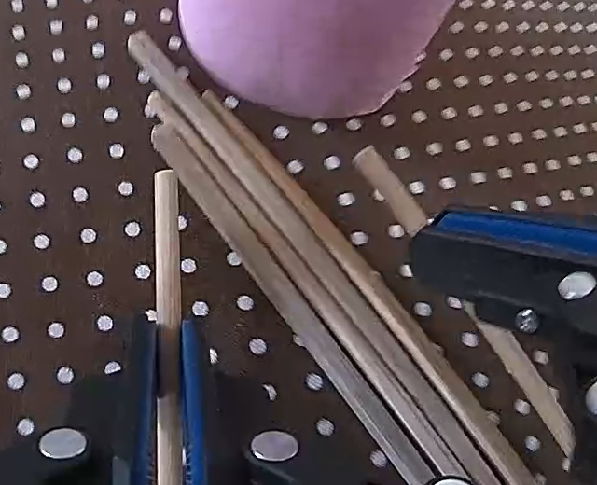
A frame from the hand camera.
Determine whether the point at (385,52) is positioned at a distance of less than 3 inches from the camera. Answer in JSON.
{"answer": false}
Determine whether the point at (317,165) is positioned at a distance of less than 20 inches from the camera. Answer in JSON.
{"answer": true}
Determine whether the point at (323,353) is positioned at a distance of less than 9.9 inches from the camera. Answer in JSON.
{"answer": true}
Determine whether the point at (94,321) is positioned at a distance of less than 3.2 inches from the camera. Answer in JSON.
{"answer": false}
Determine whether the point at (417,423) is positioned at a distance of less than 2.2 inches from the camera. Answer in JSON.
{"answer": false}
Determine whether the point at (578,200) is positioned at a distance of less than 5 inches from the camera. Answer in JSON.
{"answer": false}
